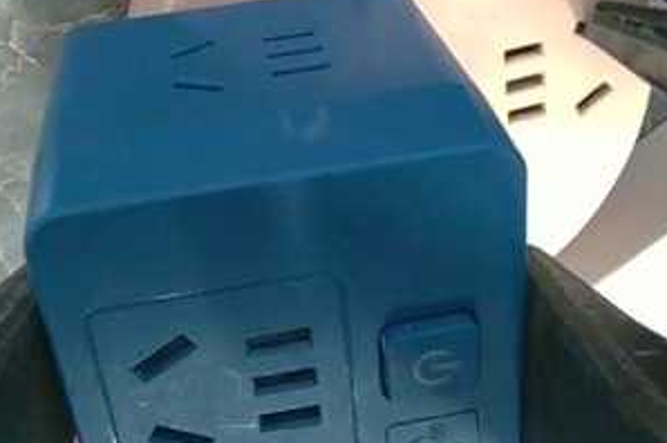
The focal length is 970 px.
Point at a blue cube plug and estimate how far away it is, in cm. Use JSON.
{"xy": [278, 213], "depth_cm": 11.1}
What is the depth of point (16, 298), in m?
0.12
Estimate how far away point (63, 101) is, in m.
0.13
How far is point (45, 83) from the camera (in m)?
0.20
